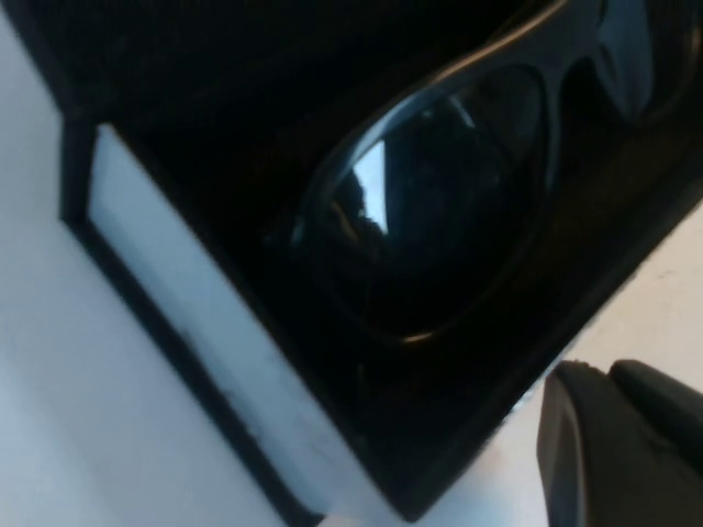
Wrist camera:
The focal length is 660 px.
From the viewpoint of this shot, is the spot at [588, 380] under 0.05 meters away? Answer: No.
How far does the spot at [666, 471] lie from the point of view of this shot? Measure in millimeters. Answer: 74
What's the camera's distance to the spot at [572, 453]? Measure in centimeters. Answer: 7.9
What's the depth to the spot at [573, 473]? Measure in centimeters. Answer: 7.3
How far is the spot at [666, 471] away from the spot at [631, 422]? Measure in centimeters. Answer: 1.4
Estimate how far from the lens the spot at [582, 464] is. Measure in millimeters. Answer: 74
